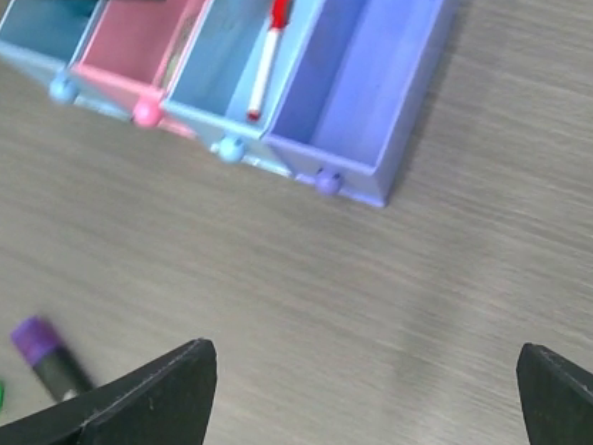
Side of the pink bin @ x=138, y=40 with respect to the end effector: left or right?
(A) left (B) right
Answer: A
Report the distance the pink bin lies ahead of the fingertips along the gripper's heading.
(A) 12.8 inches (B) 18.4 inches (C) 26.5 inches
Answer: A
